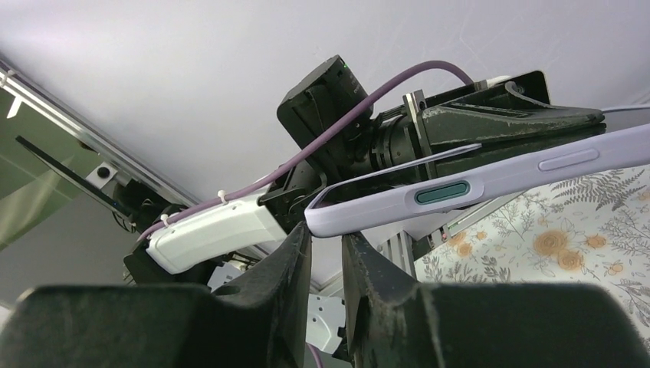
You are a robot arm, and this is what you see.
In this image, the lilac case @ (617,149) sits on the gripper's right.
